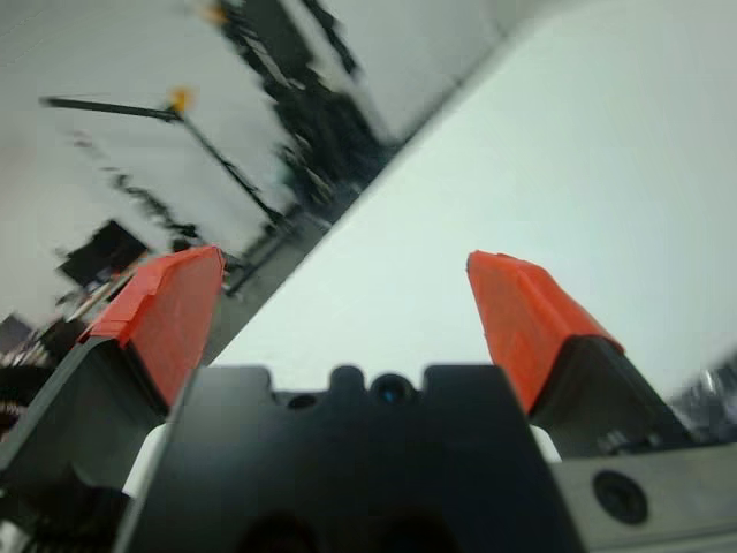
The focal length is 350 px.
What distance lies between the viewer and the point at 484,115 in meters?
0.681

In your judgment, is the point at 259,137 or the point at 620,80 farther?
the point at 259,137

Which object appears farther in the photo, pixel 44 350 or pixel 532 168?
pixel 44 350

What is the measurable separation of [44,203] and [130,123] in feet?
3.284

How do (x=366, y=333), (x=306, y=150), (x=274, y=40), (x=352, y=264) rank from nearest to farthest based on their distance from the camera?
(x=366, y=333) → (x=352, y=264) → (x=274, y=40) → (x=306, y=150)

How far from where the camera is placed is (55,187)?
2846mm

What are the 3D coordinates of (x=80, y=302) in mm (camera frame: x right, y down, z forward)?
(-2211, 101, 2862)

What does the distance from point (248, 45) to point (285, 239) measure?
64.07 inches

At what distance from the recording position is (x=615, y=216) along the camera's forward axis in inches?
11.65

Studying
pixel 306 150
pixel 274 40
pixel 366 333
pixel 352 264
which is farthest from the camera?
pixel 306 150

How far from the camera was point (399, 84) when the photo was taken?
2.925m

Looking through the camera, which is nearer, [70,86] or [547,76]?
[547,76]

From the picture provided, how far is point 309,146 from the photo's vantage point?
252.3cm

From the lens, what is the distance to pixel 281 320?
564 millimetres

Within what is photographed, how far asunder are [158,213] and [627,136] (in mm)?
3012

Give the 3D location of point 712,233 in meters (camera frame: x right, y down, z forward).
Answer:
(0.250, -0.039, 0.230)

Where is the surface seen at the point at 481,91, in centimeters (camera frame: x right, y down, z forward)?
(31.4, -46.1, 80.2)

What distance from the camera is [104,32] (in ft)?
8.418

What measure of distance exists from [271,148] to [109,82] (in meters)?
1.302

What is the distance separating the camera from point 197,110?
113.50 inches

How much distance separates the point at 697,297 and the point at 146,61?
354.2cm

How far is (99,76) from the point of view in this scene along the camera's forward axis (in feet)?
8.687

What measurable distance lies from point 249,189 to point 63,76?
157.6 centimetres
